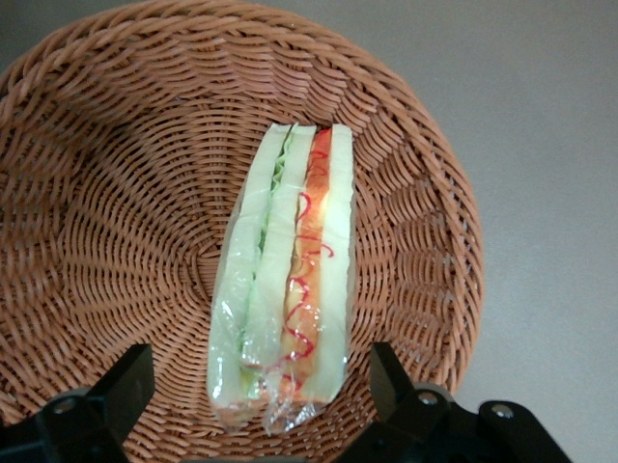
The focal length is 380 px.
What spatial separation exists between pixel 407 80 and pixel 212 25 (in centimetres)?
12.1

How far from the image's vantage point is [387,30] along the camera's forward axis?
0.227 meters

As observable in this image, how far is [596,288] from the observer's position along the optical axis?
0.842 feet

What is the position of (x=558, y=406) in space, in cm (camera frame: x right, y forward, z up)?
(18.1, 27.3, -12.5)

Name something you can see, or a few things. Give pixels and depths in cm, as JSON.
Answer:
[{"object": "sandwich", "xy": [284, 275], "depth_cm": 14.4}]

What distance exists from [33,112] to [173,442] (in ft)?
0.708

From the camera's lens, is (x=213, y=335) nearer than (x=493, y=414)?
No

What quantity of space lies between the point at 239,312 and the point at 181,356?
14.2cm

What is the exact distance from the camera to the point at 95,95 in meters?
0.202

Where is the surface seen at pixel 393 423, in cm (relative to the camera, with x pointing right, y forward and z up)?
(2.2, 10.0, -5.0)

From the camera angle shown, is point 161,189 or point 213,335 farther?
point 161,189

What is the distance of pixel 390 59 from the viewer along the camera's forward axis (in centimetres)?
22.9

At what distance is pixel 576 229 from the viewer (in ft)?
0.817

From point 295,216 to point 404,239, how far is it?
9.1 centimetres

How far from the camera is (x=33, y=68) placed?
177 millimetres

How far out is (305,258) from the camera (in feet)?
0.491

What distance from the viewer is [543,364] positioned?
0.267 meters

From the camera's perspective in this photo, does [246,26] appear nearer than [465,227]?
Yes
